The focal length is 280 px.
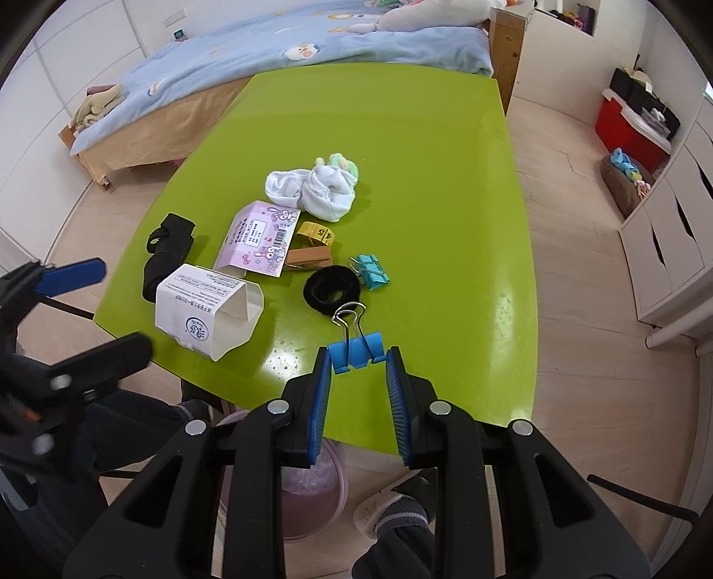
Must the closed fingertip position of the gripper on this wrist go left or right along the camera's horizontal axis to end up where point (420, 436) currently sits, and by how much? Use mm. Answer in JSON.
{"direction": "right", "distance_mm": 17}

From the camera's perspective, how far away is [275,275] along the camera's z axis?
194 millimetres

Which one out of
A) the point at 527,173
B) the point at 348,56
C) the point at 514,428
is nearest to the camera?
the point at 514,428

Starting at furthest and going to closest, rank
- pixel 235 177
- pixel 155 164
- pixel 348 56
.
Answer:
pixel 155 164
pixel 348 56
pixel 235 177

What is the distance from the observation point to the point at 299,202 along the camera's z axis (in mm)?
212

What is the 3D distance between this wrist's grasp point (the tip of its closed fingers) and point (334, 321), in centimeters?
6.0

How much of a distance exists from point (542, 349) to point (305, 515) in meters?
0.596

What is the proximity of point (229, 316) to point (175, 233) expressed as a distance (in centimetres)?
11.4

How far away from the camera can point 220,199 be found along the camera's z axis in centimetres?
25.8

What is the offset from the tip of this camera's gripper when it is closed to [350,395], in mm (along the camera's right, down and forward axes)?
(-5, 32, 37)

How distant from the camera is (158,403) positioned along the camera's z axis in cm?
34.1

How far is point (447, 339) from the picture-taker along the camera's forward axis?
0.583 feet

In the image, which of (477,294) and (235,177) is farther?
(235,177)

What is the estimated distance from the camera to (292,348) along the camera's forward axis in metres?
0.183

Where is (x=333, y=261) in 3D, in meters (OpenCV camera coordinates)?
(-0.018, -0.020, 0.207)

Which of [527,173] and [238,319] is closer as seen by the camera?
[238,319]

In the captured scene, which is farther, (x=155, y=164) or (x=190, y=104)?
(x=155, y=164)

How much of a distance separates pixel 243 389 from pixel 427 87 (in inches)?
18.14

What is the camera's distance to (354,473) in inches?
17.91

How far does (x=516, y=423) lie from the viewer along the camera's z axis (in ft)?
0.206

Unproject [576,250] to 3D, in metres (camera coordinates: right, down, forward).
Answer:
(0.654, -0.115, 0.616)

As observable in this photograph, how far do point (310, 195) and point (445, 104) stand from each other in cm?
27.2

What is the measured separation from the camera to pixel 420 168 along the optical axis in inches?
9.88

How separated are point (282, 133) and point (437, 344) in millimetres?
306

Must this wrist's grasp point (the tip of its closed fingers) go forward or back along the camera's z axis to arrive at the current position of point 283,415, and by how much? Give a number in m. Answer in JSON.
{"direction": "back", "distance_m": 0.057}

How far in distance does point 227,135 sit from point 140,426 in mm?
431

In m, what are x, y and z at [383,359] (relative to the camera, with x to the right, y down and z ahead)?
(0.012, 0.033, 0.124)
